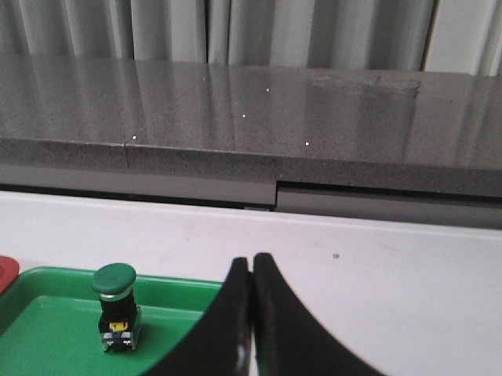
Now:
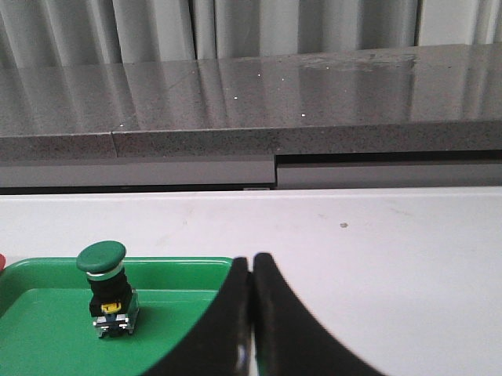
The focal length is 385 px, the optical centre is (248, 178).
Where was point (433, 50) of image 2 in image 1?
[438, 78]
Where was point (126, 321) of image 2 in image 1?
[130, 338]
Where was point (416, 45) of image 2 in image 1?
[422, 68]
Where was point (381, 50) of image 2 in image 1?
[388, 72]
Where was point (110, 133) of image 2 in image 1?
[124, 145]
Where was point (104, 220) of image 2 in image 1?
[111, 228]
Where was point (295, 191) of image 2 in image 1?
[292, 215]
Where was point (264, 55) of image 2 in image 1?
[274, 65]
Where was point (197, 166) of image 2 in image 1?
[202, 182]
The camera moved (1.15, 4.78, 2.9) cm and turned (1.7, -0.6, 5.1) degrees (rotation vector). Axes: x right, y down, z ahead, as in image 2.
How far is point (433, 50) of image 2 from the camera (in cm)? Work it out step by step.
Match in image 1: (438, 78)
Lens distortion: small
Without the rotation = (438, 78) rotated by (-1.7, 0.6, -5.1) degrees = (432, 73)
Shift in y = 73 − 50 = 23 px
Pixels from centre = 73 − 178 = -105 px
Depth = (focal length × move down − pixels from centre × move ahead) / shift = (385 × 4.78 − (-105) × 2.9) / 23 = (1840.3 − (-304.5)) / 23 = 2144.8 / 23 = 93.3 cm
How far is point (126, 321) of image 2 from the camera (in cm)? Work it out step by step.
Match in image 1: (130, 338)
Lens distortion: small
Without the rotation = (130, 338) rotated by (-1.7, 0.6, -5.1) degrees = (148, 361)
Shift in y = 361 − 321 = 40 px
Pixels from centre = 361 − 178 = 183 px
Depth = (focal length × move down − pixels from centre × move ahead) / shift = (385 × 4.78 − 183 × 2.9) / 40 = (1840.3 − 530.7) / 40 = 1309.6 / 40 = 32.7 cm
